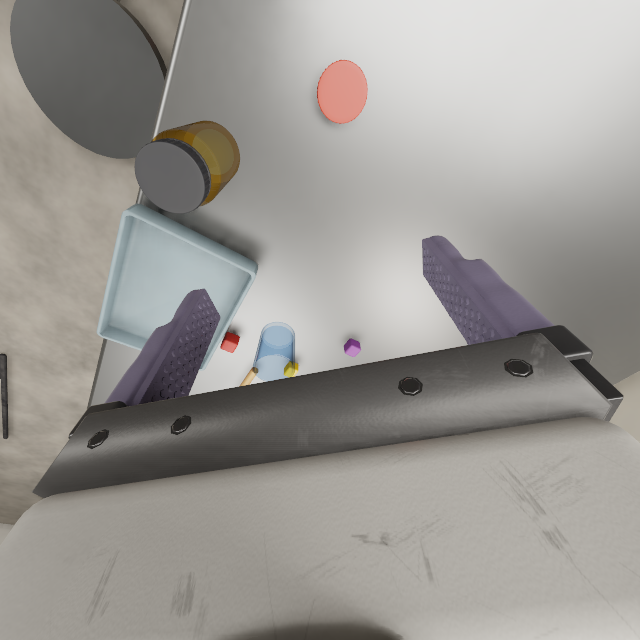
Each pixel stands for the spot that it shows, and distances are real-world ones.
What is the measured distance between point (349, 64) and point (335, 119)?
4.8 centimetres

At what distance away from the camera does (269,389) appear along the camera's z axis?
6.7cm

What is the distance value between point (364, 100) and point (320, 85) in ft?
0.162

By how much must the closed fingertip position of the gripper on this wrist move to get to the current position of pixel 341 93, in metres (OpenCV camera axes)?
(0.026, -0.222, 0.161)

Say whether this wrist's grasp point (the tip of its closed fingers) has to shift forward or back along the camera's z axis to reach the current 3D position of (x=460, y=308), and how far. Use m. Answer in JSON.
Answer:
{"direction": "back", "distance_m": 0.046}

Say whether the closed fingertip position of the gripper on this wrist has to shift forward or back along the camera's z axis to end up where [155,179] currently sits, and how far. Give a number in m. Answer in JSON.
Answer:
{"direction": "forward", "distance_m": 0.092}

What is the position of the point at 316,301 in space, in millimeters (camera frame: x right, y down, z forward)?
(-6, -31, 495)

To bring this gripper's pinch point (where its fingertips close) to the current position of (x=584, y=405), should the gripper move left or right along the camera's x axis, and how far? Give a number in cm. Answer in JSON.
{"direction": "right", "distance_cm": 4.7}

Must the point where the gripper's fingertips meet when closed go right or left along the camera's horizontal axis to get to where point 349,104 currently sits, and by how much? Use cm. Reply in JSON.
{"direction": "right", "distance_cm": 3.6}

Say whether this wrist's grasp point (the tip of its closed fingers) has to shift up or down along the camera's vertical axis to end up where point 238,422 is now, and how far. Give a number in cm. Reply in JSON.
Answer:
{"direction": "down", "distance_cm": 4.2}

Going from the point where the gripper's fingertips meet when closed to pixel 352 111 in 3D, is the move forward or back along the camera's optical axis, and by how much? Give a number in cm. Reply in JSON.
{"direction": "forward", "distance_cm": 17.1}

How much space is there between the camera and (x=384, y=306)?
0.506 meters

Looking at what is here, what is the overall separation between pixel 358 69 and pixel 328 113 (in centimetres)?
4.8

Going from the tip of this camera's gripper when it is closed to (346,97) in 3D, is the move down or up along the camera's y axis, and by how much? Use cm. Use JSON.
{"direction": "up", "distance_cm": 21.9}

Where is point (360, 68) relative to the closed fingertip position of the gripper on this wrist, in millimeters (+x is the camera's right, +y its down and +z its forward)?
(45, -239, 150)

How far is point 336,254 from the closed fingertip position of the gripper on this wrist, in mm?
304

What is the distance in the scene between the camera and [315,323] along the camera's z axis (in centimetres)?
52.4

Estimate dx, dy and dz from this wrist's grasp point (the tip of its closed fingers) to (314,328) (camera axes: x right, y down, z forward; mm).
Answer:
(-7, 36, 380)

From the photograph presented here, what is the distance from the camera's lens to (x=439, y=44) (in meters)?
0.303

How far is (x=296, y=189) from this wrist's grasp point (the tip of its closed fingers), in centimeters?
28.0
